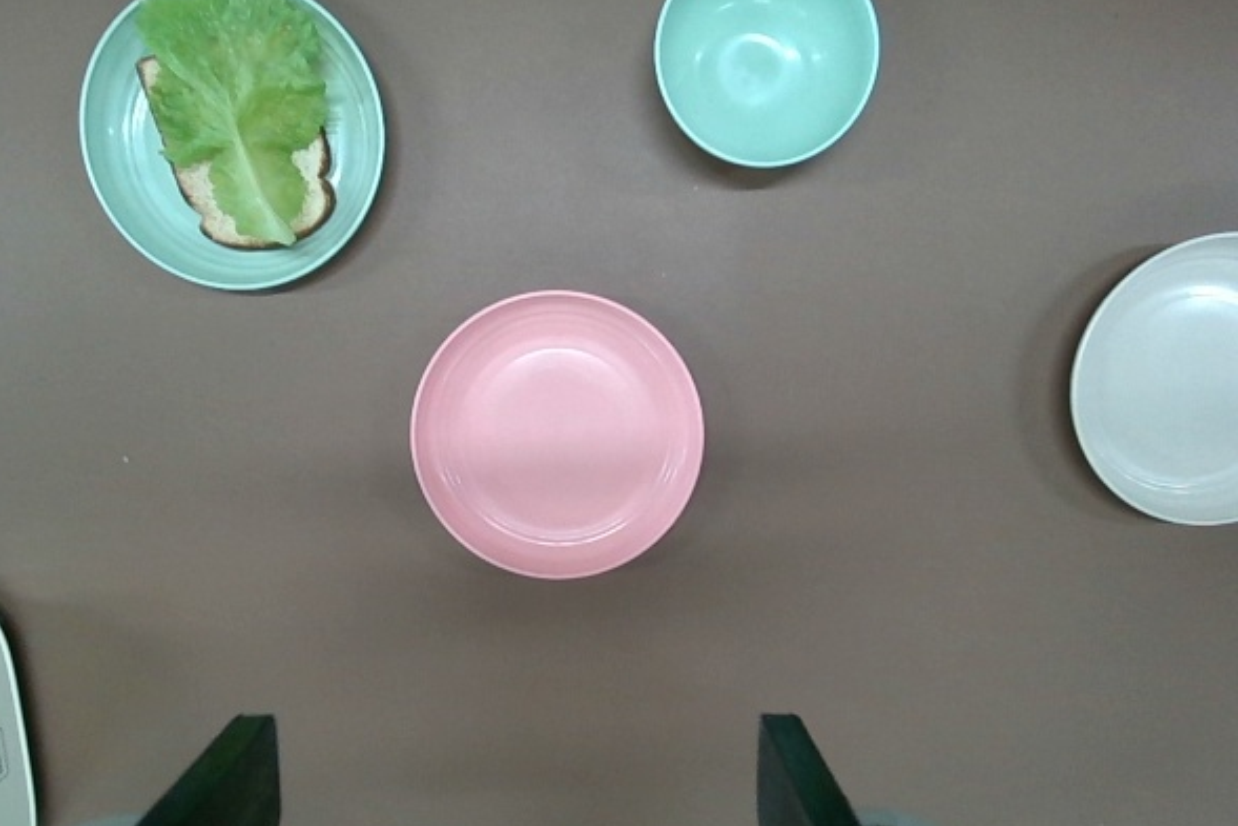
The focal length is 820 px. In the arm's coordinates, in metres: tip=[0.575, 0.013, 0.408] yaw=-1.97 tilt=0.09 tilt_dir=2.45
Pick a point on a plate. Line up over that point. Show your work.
Plate: at (558, 431)
Going straight down, the gripper lands at: (573, 408)
Gap right in the image ≈ -0.011 m
Gap up in the image ≈ -0.015 m
Image right, in the arm's axes = (cos(yaw), sin(yaw)) = (cos(-1.97), sin(-1.97)) = (-0.389, -0.921)
Image up, in the arm's axes = (-sin(yaw), cos(yaw)) = (0.921, -0.389)
Move = gap right * image right + gap up * image up = -0.011 * (-0.389, -0.921) + (-0.015) * (0.921, -0.389) = (-0.010, 0.016) m
New position = tip + move = (0.575, 0.013) + (-0.010, 0.016) = (0.565, 0.029) m
Length of the move = sqrt((-0.010)^2 + 0.016^2) = 0.019 m
Lined up before moving (within 0.02 m)? 0.019 < 0.02, so yes
